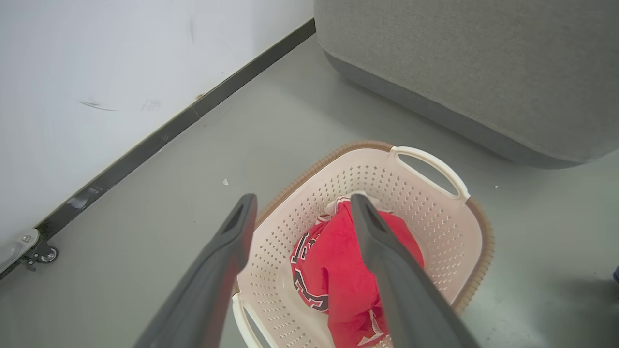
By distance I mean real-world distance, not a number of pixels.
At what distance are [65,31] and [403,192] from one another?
625 millimetres

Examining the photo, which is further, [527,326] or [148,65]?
[148,65]

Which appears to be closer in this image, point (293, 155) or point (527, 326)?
point (527, 326)

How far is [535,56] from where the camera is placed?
268 mm

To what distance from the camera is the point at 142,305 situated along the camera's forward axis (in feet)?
1.38

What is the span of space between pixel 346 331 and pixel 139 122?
1.993ft

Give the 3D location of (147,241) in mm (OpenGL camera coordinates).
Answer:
(-337, -152, -485)

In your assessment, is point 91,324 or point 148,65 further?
point 148,65

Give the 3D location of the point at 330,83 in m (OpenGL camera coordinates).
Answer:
(0.061, 0.240, -0.662)

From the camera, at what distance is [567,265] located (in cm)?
36.6

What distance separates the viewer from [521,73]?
0.945 feet

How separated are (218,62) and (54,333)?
2.201 ft

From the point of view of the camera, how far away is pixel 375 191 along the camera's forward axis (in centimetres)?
41.3

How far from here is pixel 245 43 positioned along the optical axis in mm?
632

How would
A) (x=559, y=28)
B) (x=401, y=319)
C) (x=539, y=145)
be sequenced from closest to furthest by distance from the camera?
(x=401, y=319), (x=559, y=28), (x=539, y=145)

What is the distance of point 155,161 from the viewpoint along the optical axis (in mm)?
599

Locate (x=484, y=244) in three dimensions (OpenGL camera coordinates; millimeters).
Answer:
(193, -82, -252)

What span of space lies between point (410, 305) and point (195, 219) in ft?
1.69

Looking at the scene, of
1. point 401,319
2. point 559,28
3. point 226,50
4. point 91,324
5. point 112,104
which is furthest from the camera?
point 226,50

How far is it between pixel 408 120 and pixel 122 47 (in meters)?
0.62

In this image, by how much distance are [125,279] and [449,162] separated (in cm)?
69.3

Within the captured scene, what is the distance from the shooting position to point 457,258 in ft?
0.97

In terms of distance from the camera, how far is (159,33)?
47.8 centimetres
